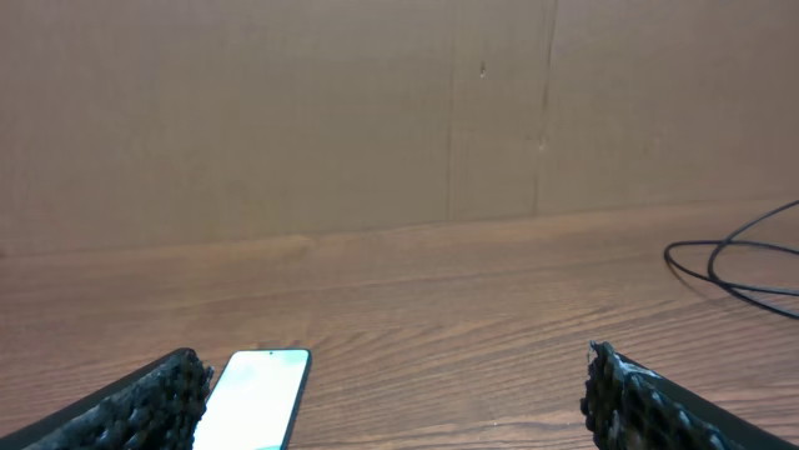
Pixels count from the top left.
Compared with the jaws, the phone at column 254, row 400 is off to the left.
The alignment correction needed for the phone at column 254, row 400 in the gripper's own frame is 4.7 in left and 7.8 in down.
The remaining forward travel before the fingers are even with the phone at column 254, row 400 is 6.3 in.
